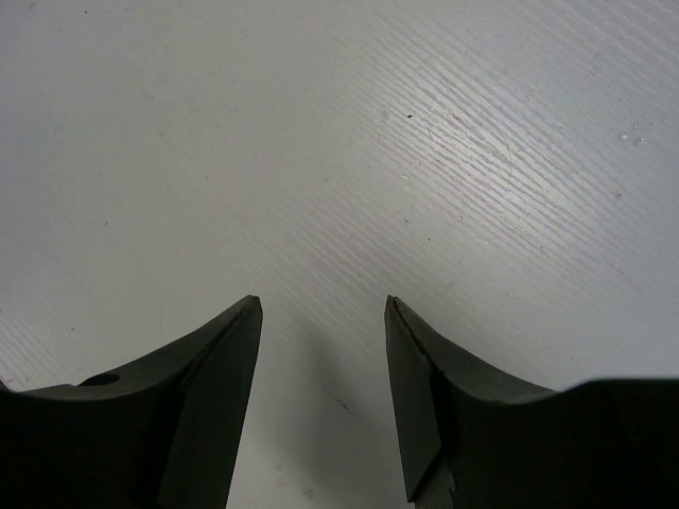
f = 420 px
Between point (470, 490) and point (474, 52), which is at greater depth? point (474, 52)
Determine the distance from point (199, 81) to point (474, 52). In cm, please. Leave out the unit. 14.2
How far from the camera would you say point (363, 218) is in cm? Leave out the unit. 20.2
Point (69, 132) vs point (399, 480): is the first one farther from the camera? Yes
